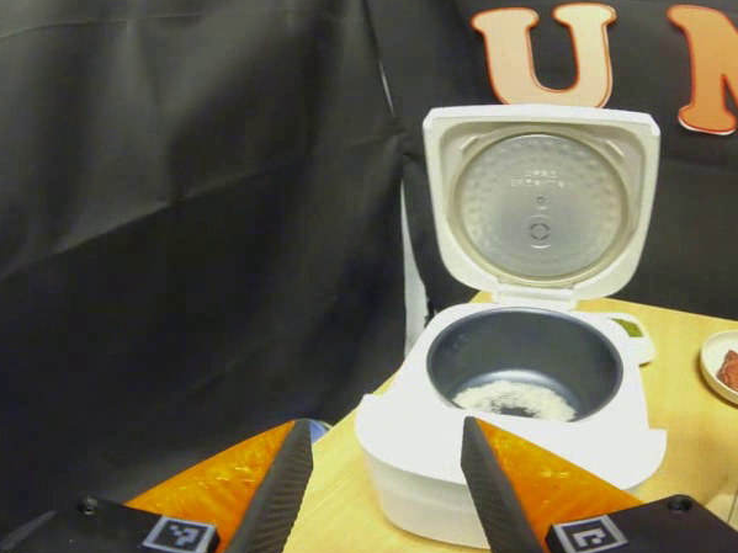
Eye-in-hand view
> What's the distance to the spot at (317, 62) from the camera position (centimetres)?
Roughly 76.6 centimetres.
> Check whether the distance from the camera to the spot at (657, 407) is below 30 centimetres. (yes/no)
no
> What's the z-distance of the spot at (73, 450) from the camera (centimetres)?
The depth is 49.4 centimetres.
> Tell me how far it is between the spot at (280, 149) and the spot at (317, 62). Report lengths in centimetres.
Approximately 26.8 centimetres.
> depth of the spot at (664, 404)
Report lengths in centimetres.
Around 39.6 centimetres.
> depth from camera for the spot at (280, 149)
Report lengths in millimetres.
Somewhere near 743 millimetres.
